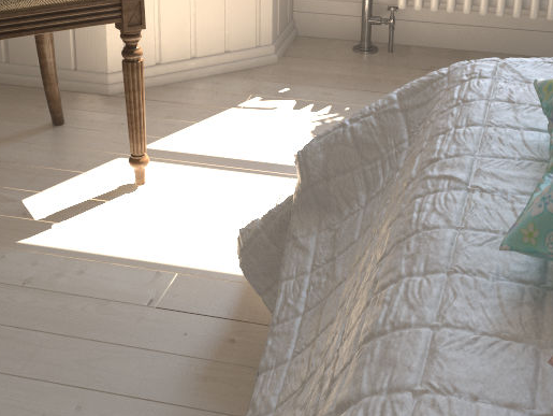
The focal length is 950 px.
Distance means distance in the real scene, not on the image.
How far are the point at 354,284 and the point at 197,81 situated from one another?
5.48 feet

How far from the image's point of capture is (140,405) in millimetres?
1454

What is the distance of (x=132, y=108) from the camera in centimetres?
199

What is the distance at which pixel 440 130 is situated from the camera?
1132 millimetres

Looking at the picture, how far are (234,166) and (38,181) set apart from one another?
1.42 ft

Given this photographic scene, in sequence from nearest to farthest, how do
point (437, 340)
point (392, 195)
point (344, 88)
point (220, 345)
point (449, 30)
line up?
1. point (437, 340)
2. point (392, 195)
3. point (220, 345)
4. point (344, 88)
5. point (449, 30)

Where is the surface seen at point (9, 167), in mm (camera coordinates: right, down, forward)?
(-601, -92, 2146)

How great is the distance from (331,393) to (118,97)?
1.86 metres

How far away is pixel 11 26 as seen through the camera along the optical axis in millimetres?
1793

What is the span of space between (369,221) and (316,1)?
187 centimetres

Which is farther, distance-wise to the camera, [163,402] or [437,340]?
[163,402]

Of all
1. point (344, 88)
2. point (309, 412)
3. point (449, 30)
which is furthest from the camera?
point (449, 30)

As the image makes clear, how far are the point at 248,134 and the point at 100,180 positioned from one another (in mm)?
406

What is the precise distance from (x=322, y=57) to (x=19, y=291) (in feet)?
4.62

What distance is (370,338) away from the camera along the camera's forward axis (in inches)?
30.9

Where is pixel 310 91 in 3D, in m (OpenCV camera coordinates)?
(0.09, -0.31, 2.58)

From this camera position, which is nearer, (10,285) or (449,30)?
(10,285)

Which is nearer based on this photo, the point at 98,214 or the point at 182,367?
the point at 182,367

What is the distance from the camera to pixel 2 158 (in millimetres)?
2186

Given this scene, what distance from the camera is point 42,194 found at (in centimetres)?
203

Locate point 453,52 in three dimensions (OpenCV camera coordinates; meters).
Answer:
(0.55, -0.48, 2.90)

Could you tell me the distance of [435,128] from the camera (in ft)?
3.78

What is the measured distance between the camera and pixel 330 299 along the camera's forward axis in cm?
116
